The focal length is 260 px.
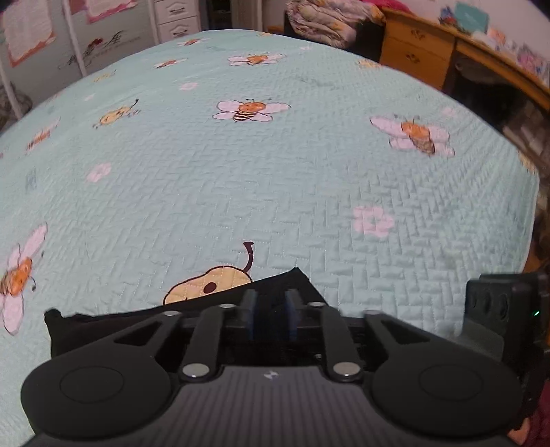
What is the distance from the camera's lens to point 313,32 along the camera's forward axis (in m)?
1.18

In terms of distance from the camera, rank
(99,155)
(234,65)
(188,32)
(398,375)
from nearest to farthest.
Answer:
(398,375), (99,155), (234,65), (188,32)

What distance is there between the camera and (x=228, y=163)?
358 mm

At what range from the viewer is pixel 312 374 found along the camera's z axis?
5.6 cm

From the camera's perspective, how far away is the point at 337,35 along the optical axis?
1.08 m

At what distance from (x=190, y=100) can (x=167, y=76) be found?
0.831ft

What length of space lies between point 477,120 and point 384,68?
0.33m

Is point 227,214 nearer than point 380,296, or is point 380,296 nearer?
point 380,296

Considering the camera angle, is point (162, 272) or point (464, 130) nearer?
point (162, 272)

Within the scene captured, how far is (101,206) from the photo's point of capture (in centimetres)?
32.2

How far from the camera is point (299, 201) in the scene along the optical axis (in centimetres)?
31.0

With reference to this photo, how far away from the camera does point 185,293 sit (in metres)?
0.24

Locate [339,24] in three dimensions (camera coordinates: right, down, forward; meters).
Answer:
(0.386, -1.173, 1.031)

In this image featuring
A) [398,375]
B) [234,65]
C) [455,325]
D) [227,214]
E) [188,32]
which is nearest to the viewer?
[398,375]

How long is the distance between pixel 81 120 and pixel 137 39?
1.69 meters

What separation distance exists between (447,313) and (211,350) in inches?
10.11

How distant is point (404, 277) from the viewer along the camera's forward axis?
0.799ft

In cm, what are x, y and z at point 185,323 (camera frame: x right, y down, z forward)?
(-3.2, 3.2, 8.8)

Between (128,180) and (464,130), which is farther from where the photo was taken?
(464,130)

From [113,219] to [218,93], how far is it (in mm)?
380

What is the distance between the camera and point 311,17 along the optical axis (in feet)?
3.69

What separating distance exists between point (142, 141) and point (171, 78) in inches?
14.08

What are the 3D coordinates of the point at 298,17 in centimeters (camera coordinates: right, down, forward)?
(17.8, -137.7, 118.1)
